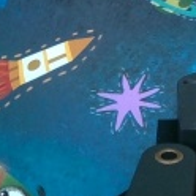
**Question:** please estimate depth for point [184, 100]
I need it in centimeters.
**Answer:** approximately 8.5 cm

**Question:** does the camera sit more than 7 cm from point [184, 15]
Yes or no?
**Answer:** yes

**Question:** From where this photo was taken, how far away is point [139, 122] (centimeters)?
**Answer:** approximately 10.1 cm

**Question:** Distance of point [10, 122] from the lens (centimeters)?
**Answer:** approximately 11.8 cm

**Question:** What is the Euclidean distance between point [184, 100] and point [48, 171] (centimeters)?
**Answer:** approximately 4.4 cm

**Question:** How far away does point [33, 136] sit from the point where this was shot (centimeters)?
**Answer:** approximately 11.1 cm

**Question:** Camera distance of point [117, 98] (centimeters)?
**Answer:** approximately 11.0 cm

